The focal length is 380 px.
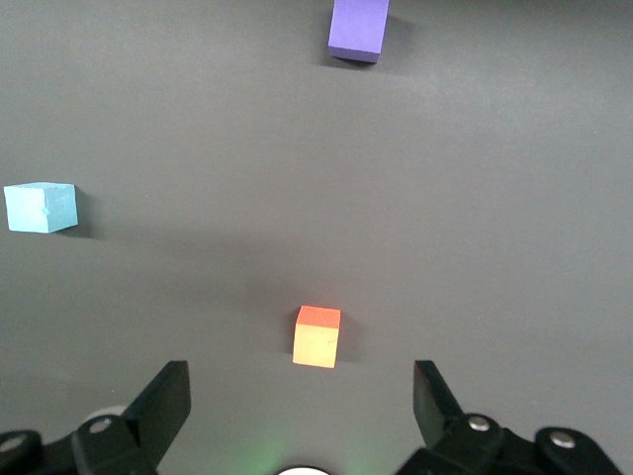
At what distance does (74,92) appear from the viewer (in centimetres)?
53.8

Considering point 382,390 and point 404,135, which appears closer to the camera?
point 404,135

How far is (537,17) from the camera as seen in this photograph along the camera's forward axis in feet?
1.530

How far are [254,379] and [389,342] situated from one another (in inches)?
8.88

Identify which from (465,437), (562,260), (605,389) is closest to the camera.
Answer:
(465,437)

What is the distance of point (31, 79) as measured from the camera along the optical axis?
0.539 metres

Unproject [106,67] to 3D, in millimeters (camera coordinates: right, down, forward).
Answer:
(-295, -238, 526)

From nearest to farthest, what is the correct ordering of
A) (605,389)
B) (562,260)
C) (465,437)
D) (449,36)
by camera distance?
(465,437) → (449,36) → (562,260) → (605,389)

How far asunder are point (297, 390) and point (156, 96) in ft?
1.609

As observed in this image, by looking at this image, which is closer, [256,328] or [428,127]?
[428,127]

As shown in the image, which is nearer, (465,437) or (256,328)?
(465,437)

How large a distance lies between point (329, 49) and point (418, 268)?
0.316m

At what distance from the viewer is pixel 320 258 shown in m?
0.563

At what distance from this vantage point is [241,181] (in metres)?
0.546

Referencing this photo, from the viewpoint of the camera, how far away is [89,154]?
558 mm

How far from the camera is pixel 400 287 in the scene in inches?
22.14

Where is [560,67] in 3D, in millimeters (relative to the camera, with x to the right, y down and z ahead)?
(304, -216, 477)

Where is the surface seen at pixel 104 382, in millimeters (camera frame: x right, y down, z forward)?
(-366, 245, 647)

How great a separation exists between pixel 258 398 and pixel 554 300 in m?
0.478

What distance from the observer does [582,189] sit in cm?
50.8

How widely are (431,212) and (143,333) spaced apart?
489mm

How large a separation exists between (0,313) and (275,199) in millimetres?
510

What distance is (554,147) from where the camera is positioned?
499mm
